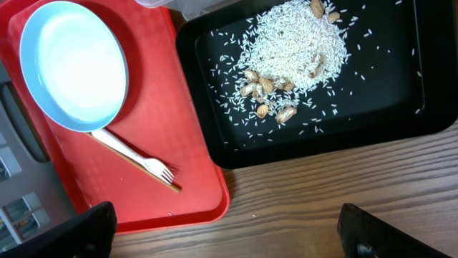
[request] Which way must the camera pan, left or right, for the red serving tray at column 154, row 124 to arrive at the middle of the frame?
[reply] left
[request] If the round plate at column 74, row 64 were knocked straight sideways toward the farther of the photo's left and right edges, which edge would it head for, right or left?
[reply] right
